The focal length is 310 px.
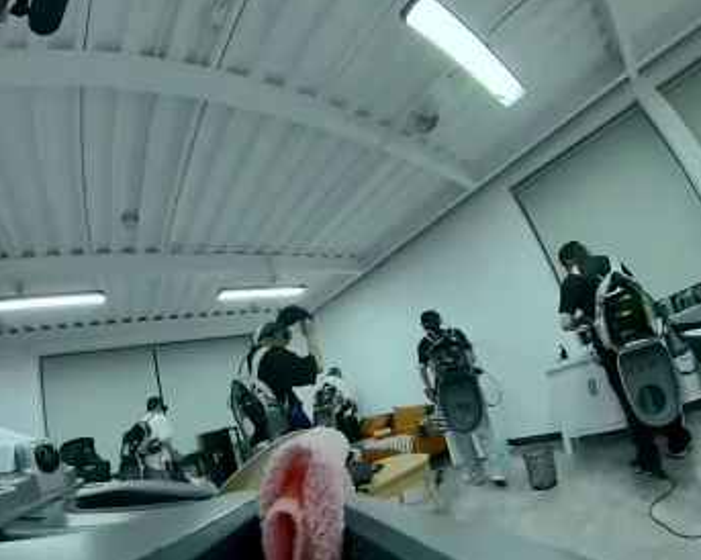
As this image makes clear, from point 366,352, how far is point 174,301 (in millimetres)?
2927

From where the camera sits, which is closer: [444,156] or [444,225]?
[444,156]

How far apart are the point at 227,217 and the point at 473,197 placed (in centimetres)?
273.5

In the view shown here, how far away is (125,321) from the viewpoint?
386.3 centimetres

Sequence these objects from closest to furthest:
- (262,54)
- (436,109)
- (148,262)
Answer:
(262,54)
(436,109)
(148,262)

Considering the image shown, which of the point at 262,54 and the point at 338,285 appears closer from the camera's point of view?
the point at 262,54

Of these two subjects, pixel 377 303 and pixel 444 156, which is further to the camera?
pixel 377 303

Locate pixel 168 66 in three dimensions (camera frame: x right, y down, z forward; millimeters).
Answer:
(-913, -1210, 1378)

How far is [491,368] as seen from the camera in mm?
3288

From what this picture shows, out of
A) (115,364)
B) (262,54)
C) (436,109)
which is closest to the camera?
(262,54)

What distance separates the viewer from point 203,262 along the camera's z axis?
10.225ft

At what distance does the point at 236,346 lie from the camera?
4.931m

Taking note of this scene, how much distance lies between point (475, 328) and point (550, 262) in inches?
42.17

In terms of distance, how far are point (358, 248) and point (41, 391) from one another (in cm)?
498.2

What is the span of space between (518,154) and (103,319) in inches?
217.19

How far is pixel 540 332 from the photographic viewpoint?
298.9 centimetres

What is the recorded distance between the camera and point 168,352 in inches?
166.56

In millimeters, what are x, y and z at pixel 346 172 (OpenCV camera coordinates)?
(-22, -995, 2879)

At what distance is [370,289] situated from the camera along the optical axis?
4.625 m

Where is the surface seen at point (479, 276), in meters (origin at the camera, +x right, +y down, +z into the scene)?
(1.467, -0.061, 3.520)

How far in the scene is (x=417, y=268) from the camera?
4106 millimetres

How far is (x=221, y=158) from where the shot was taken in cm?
219.3

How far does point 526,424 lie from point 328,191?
314.0 cm
